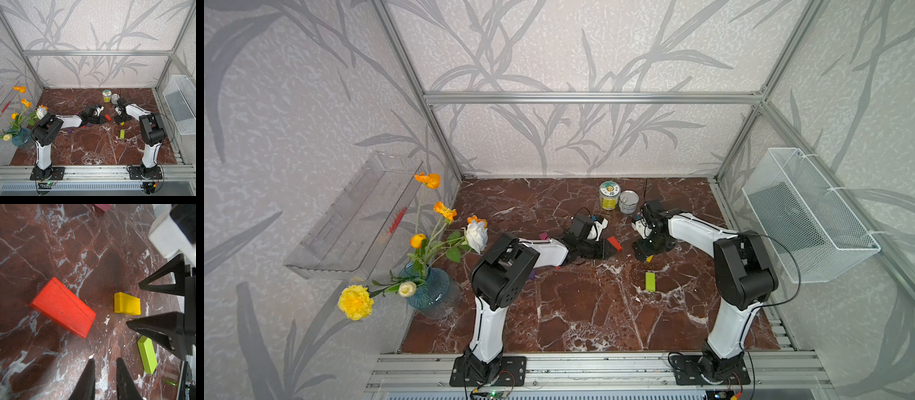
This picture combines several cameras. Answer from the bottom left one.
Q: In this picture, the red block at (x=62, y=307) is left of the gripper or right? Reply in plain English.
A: For alignment with the red block at (x=62, y=307), the direction of travel is left.
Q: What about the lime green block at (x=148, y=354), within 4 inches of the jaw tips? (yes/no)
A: No
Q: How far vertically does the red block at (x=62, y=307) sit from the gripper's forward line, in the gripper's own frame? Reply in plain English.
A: For the arm to point straight at the red block at (x=62, y=307), its up/down shift in the gripper's own frame is 1.4 inches up.
